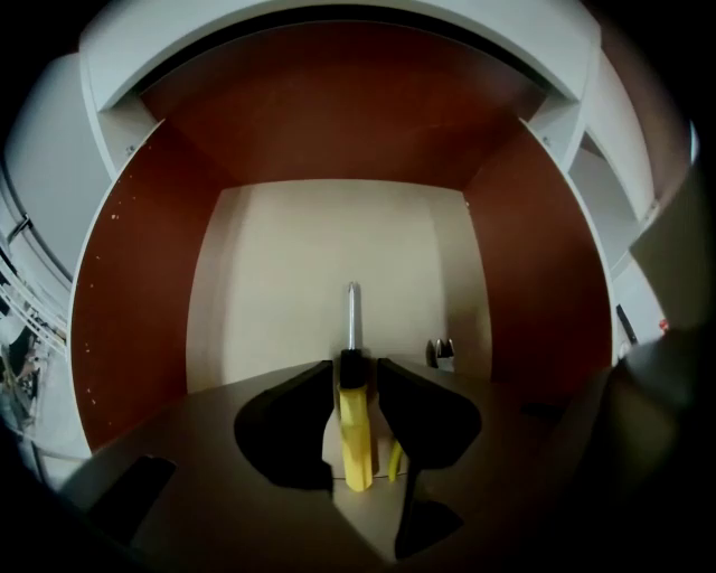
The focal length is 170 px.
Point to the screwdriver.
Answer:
[354, 438]

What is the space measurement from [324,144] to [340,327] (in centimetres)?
15.2

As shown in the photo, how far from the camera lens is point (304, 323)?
12.0 centimetres

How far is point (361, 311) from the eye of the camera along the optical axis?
0.403 ft

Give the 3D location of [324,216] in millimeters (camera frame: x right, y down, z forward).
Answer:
(-28, -60, 142)

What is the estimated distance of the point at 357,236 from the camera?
138 mm

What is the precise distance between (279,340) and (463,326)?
0.145 metres

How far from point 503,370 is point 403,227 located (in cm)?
14.7

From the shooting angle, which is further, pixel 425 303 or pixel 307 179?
pixel 307 179

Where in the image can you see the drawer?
[133, 292]

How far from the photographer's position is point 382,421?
104 mm

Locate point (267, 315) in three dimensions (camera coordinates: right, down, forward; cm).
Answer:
(-6.9, 2.4, 12.1)

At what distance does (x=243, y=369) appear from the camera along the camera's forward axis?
0.111 metres

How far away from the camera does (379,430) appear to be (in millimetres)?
107

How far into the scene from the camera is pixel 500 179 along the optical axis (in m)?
0.101

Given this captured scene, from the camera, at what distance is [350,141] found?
0.117 m

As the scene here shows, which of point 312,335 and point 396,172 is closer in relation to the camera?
point 312,335

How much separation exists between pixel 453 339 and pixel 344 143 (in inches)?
7.28
